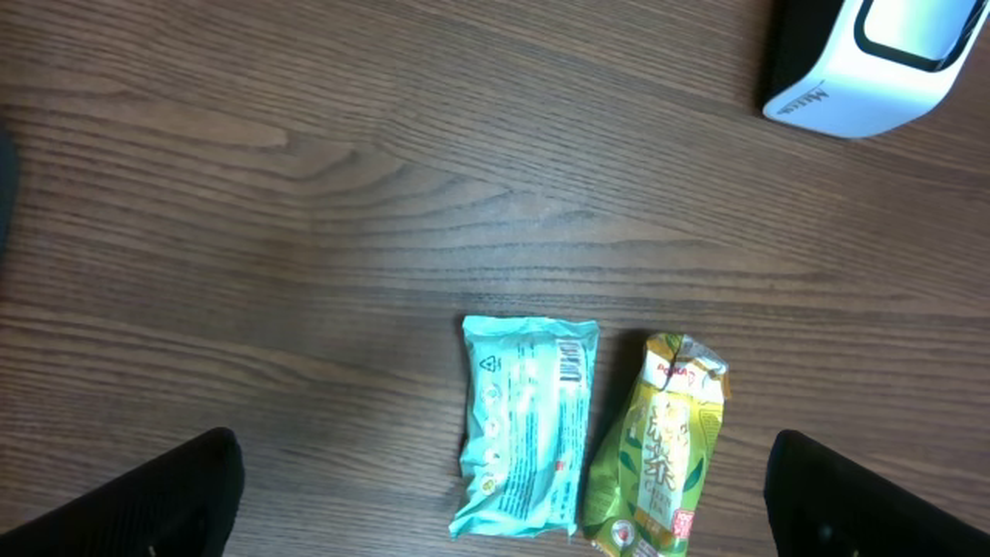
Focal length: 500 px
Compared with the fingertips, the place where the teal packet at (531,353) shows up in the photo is higher.
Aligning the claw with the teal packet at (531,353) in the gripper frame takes 1.9 cm to the right and 9.3 cm down.
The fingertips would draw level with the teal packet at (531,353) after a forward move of 17.1 cm.
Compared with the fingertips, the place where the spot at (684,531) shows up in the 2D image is lower.
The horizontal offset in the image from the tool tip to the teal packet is 1.9 cm to the right.
